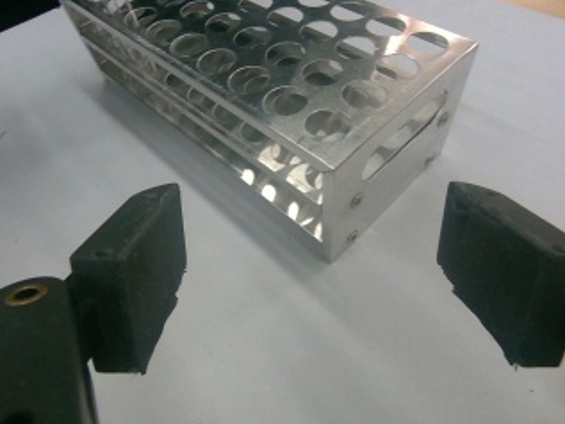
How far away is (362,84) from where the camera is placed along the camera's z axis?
0.540ft

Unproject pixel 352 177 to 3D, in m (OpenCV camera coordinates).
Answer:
(0.028, -0.014, 0.156)

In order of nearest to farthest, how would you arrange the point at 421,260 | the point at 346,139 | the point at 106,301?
the point at 106,301, the point at 346,139, the point at 421,260

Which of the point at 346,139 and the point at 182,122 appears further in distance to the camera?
the point at 182,122

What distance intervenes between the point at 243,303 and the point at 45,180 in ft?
0.53

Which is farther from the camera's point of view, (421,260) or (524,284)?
(421,260)

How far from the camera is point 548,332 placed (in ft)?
0.24

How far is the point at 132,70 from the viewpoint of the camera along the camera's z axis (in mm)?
246

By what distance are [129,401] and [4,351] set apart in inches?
5.29

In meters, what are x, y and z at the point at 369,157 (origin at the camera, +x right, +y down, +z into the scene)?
(0.036, -0.022, 0.158)

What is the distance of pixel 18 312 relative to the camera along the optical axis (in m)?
0.06

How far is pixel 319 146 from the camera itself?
0.15 m

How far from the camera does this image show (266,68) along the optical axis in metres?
0.18

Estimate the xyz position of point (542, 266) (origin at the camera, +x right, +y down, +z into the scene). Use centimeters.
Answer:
(4.7, 1.0, 7.0)

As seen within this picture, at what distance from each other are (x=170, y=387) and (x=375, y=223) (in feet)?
0.42

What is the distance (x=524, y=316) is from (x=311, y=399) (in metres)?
0.11

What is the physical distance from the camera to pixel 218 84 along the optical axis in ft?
0.57

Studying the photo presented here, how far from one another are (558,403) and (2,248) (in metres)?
0.29

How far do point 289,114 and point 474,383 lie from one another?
0.448 ft

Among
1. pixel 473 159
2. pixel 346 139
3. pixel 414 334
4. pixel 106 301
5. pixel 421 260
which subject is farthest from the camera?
pixel 473 159

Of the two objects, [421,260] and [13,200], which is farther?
[13,200]

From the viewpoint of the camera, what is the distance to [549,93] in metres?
0.26

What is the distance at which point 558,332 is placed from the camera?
7.3 cm
